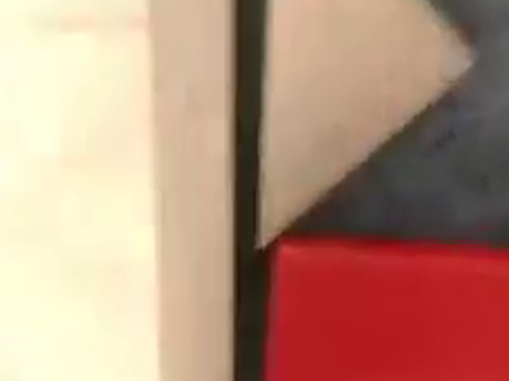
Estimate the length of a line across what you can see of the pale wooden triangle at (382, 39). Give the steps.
Actual span ≈ 2.4 cm
Edge pixels: (271, 34), (466, 43)
Span in the image = √((466 - 271)² + (43 - 34)²) = 195 px
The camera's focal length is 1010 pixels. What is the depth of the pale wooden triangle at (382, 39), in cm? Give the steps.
Depth = focal length · actual span / span in the image = 1010 · 2.4 / 195 = 12.4 cm
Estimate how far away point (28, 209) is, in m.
0.133
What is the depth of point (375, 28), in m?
0.120
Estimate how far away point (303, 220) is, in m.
0.135
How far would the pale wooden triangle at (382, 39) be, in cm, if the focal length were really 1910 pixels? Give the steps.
Depth = focal length · actual span / span in the image = 1910 · 2.4 / 195 = 23.5 cm
